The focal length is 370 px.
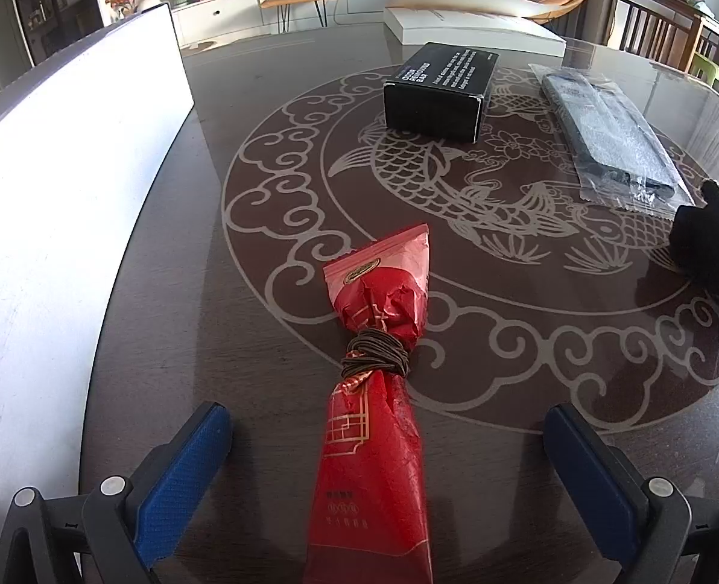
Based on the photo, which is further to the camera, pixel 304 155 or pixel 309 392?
pixel 304 155

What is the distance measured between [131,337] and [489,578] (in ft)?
0.52

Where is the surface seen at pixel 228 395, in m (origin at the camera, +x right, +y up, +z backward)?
(-0.046, -0.035, -0.120)

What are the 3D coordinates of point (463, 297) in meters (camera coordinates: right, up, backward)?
(0.040, -0.002, -0.138)

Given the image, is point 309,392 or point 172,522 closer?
point 172,522

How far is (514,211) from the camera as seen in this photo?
0.17 m

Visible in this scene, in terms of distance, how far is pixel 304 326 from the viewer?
13.5 cm

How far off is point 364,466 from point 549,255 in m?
0.12

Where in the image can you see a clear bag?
(612, 136)

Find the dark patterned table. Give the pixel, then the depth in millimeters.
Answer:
(274, 196), 180 millimeters

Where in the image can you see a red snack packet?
(377,450)

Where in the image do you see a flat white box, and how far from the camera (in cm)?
[473, 30], 31.3 cm

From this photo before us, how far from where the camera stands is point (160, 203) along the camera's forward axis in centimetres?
18.7

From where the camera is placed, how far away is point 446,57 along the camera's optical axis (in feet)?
0.70

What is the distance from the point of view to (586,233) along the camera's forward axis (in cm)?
15.6

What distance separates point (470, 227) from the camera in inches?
6.28

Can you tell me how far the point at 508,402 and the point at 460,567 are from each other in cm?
5.6

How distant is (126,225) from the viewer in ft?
0.55

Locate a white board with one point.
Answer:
(33,220)

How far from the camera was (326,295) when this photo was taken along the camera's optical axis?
142 mm

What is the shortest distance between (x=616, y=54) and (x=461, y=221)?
21.44 inches

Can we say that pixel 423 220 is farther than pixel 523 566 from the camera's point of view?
Yes

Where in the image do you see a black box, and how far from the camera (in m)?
[440,90], 0.178 m
